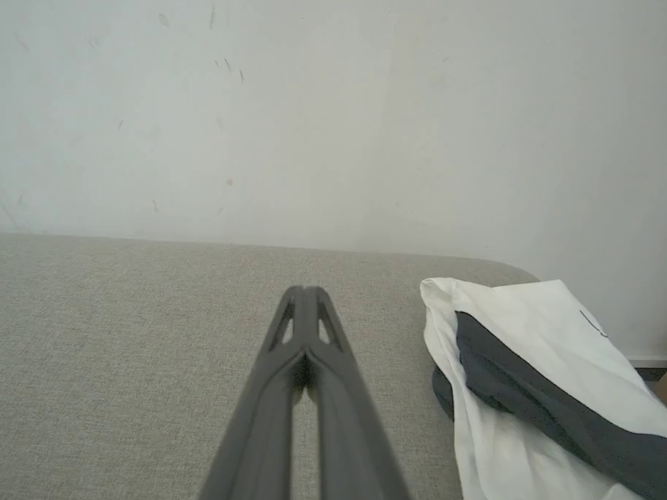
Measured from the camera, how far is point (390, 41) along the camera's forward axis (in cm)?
45.6

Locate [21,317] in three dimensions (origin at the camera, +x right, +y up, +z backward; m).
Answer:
(-0.265, -0.058, -0.280)

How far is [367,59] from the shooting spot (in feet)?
1.525

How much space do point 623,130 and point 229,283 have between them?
0.587 metres

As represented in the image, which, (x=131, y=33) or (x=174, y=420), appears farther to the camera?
(x=131, y=33)

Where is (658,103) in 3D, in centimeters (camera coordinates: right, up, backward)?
(45.3, 20.4, -51.5)

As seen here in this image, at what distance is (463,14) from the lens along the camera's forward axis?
0.446m

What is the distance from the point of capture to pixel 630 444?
224mm

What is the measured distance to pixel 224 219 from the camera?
571 mm

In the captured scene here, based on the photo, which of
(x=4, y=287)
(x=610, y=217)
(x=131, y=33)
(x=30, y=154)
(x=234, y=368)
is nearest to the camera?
(x=234, y=368)

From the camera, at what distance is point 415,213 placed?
1.904ft

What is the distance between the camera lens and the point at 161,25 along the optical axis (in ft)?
1.415

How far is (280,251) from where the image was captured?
428mm

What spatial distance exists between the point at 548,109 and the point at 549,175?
9.9cm

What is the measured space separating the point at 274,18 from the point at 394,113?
0.644 feet

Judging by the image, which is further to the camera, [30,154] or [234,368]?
[30,154]

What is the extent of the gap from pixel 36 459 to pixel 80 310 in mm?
137

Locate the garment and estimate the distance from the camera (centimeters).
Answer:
(542, 354), 27.9 centimeters
